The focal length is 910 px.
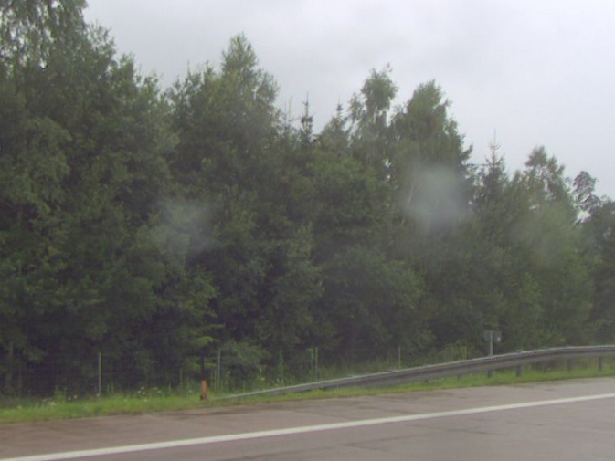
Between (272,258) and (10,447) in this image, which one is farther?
(272,258)

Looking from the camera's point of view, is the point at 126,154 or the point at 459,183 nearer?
the point at 126,154

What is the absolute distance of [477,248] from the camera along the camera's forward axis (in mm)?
49179

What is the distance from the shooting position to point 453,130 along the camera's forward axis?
5432 cm

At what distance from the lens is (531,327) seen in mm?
51808

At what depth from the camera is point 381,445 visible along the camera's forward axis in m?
10.5

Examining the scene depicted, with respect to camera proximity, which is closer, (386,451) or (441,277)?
(386,451)

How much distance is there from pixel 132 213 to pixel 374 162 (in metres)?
19.0

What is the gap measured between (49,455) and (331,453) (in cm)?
301

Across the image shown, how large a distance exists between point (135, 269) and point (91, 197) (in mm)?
4135

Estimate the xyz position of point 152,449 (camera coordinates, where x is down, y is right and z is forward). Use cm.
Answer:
(230, -170, 966)

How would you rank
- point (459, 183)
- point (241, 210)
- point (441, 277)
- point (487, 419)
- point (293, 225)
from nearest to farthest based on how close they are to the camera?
point (487, 419), point (241, 210), point (293, 225), point (441, 277), point (459, 183)

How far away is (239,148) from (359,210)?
5.80m

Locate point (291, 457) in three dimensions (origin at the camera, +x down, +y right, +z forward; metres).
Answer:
(2.25, -0.16, 9.27)

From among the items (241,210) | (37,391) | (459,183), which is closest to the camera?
(37,391)

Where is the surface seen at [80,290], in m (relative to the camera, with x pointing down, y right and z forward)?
(1.79, -7.12, 27.85)

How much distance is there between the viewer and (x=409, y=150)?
45.8 meters

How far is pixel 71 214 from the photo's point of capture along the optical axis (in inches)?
1104

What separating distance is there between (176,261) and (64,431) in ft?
60.7

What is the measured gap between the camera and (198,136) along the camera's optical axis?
3688 cm

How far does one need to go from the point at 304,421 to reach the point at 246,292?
74.2 feet

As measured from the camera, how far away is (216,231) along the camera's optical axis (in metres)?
33.3

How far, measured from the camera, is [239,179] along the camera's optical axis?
3822cm
